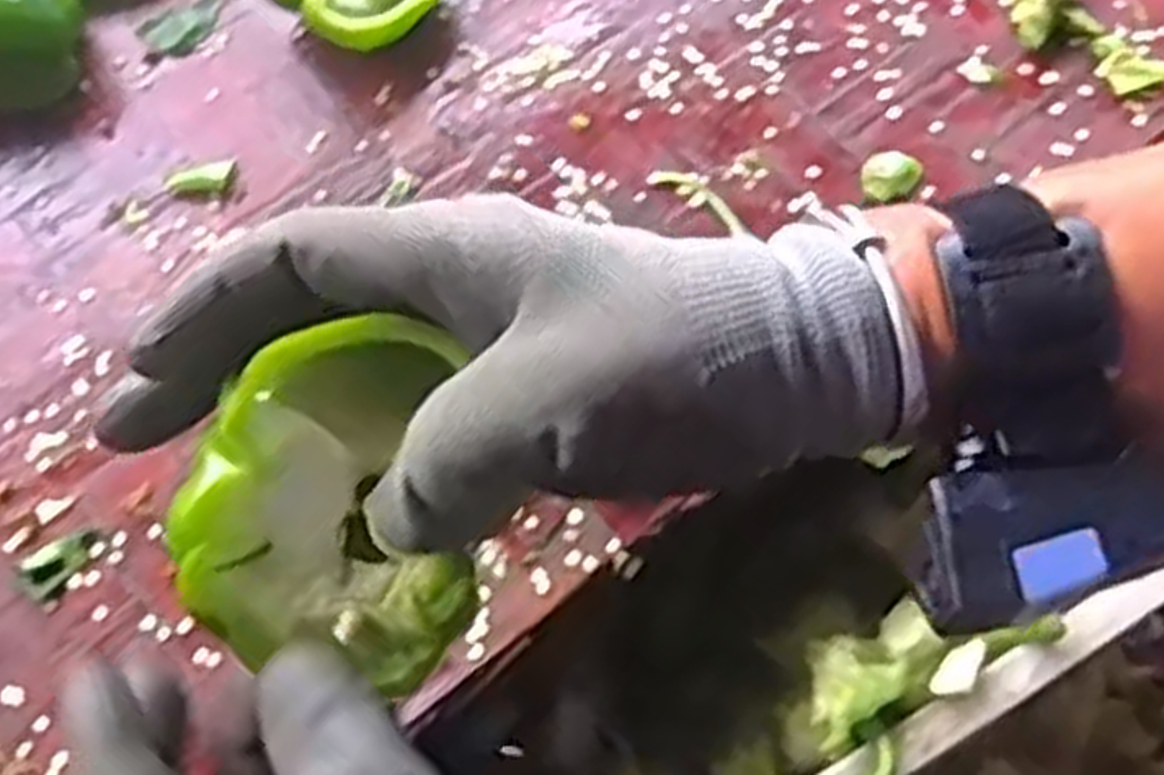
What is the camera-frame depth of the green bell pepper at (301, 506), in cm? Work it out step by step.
Edge pixels: (392, 314), (392, 702)
True size parallel to the image plane ≈ 9.1 cm
Apparent size = 702 − 314 = 388 px
Focal length ≈ 1300 px
Depth = focal length × true size ÷ apparent size = 1300 × 9.1 ÷ 388 = 30.5 cm
